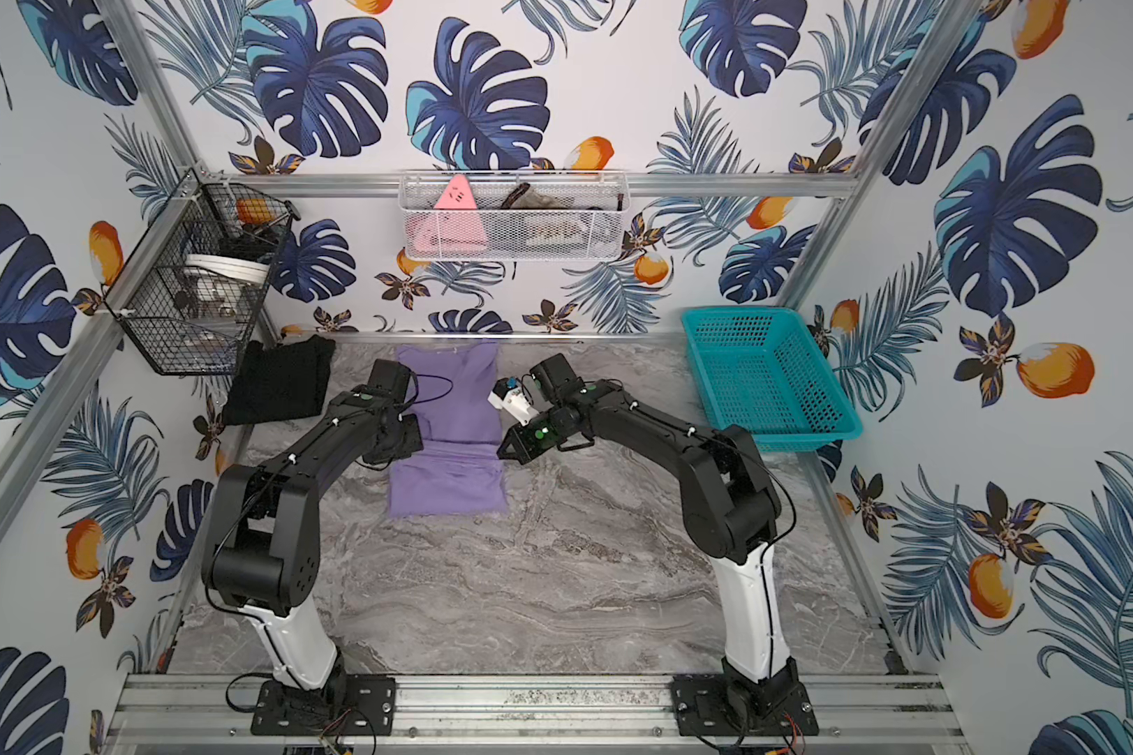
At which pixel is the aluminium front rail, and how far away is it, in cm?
(151, 711), 77.3 cm
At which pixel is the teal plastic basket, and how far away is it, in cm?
(765, 378), 116.8 cm
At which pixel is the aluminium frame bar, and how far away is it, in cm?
(209, 185), 93.1 cm
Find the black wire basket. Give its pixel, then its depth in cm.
(189, 299), 95.0 cm
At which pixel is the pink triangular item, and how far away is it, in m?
(454, 221), 0.943 m
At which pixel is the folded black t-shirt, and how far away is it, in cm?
(284, 381), 111.8 cm
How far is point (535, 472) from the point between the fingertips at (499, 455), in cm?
9.7
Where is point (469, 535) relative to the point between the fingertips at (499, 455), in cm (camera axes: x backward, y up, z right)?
2.8, -14.1, -5.4
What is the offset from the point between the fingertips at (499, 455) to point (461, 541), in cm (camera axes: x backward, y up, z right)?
3.4, -15.0, -6.9
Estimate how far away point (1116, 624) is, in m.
0.56
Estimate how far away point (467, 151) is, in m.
0.93
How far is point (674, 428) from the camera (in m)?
0.63
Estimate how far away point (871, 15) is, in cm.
76.6
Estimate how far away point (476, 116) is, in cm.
87.5
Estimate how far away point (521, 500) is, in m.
0.98
